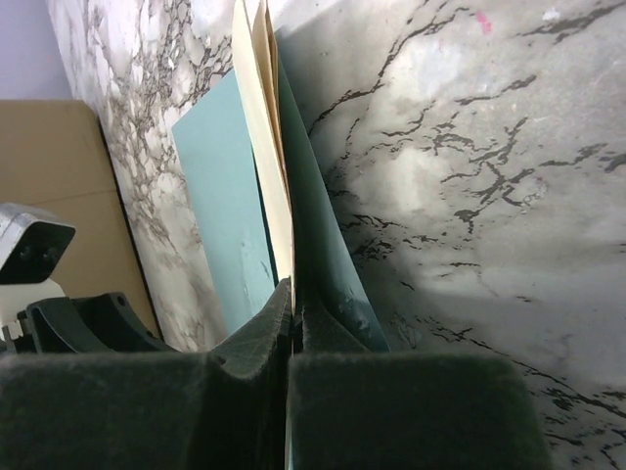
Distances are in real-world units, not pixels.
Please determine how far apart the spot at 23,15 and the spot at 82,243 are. 42.7 centimetres
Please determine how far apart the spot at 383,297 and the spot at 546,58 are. 7.5 centimetres
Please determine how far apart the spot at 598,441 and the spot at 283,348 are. 6.7 centimetres
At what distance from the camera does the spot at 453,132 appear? 8.6 centimetres
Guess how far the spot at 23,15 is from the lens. 58.0 centimetres
